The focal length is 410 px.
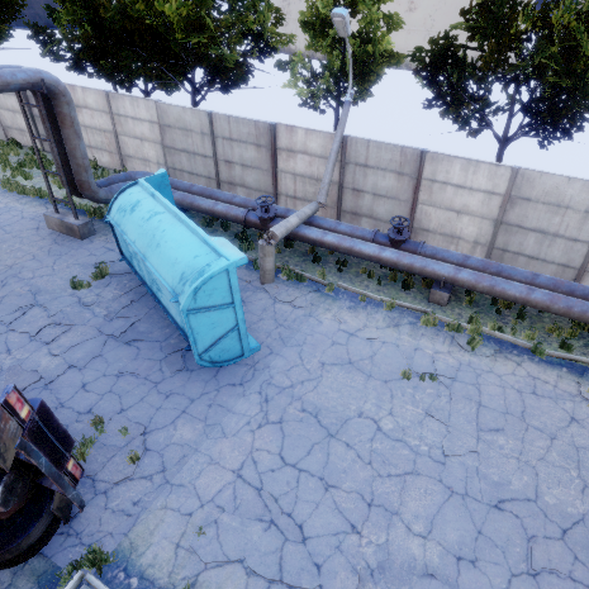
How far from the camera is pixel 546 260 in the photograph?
12659 millimetres

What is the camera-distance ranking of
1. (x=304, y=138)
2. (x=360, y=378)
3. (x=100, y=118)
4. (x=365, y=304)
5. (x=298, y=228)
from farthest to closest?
(x=100, y=118)
(x=304, y=138)
(x=298, y=228)
(x=365, y=304)
(x=360, y=378)

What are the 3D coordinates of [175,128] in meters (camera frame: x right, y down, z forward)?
(-4.95, -7.11, 17.66)

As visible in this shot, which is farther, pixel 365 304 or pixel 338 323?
pixel 365 304

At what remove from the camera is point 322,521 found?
7114 millimetres

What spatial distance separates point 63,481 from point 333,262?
9.85m

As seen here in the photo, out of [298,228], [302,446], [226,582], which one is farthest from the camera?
[298,228]

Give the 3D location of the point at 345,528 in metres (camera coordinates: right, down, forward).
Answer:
(0.91, 3.97, 7.00)

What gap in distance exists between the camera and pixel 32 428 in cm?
626

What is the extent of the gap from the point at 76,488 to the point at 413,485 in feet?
19.9

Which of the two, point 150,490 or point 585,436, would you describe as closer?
point 150,490

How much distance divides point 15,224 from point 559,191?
61.8 feet

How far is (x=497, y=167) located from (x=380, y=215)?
4392mm

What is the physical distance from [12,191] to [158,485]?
1640 cm

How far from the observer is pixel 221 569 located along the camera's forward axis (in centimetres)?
660

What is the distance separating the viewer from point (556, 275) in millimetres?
12736

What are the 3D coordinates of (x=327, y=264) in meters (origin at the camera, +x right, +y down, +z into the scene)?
(1.23, -1.09, 14.08)

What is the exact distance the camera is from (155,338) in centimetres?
1094

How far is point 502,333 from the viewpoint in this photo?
35.6 ft

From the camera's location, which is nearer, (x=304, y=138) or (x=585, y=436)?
(x=585, y=436)

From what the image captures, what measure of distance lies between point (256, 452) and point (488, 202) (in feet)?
34.2

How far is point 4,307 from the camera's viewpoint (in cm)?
1197

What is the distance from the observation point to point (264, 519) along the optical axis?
282 inches
